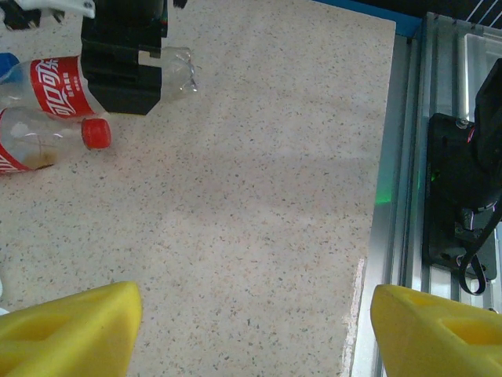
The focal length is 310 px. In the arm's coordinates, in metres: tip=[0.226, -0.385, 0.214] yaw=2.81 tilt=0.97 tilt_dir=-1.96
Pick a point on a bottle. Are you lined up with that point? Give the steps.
Bottle: pixel (35, 140)
Where the gripper would land if it went straight down: (236, 333)
Error right in the image ≈ -0.198 m
Error up in the image ≈ 0.159 m
Image right, in the arm's axes = (cos(yaw), sin(yaw)) = (cos(2.81), sin(2.81)) = (-0.946, 0.326)
Image up, in the arm's axes = (-sin(yaw), cos(yaw)) = (-0.326, -0.946)
Move = error right × image right + error up × image up = -0.198 × (-0.946, 0.326) + 0.159 × (-0.326, -0.946) = (0.135, -0.215) m
Target = tip + move = (0.226, -0.385) + (0.135, -0.215) = (0.361, -0.600) m
Distance to move = √(0.135² + (-0.215)²) = 0.254 m
Lined up (within 0.02 m)? 0.254 ≥ 0.02, so no
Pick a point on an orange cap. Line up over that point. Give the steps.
Orange cap: pixel (96, 133)
Where the gripper would land if it went straight down: (236, 333)
Error right in the image ≈ -0.146 m
Error up in the image ≈ 0.174 m
Image right, in the arm's axes = (cos(yaw), sin(yaw)) = (cos(2.81), sin(2.81)) = (-0.946, 0.326)
Image up, in the arm's axes = (-sin(yaw), cos(yaw)) = (-0.326, -0.946)
Move = error right × image right + error up × image up = -0.146 × (-0.946, 0.326) + 0.174 × (-0.326, -0.946) = (0.081, -0.212) m
Target = tip + move = (0.226, -0.385) + (0.081, -0.212) = (0.307, -0.597) m
Distance to move = √(0.081² + (-0.212)²) = 0.227 m
Lined up already (within 0.02 m)? 0.227 ≥ 0.02, so no
